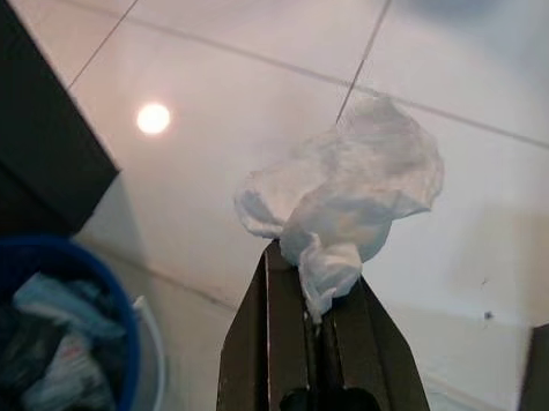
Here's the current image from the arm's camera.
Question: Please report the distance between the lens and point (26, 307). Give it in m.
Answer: 0.591 metres, roughly.

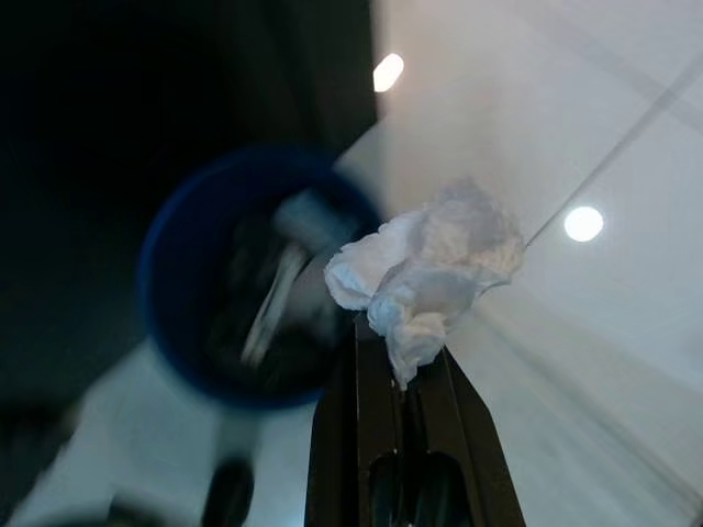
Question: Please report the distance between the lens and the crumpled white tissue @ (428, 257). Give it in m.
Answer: 0.086 metres, roughly.

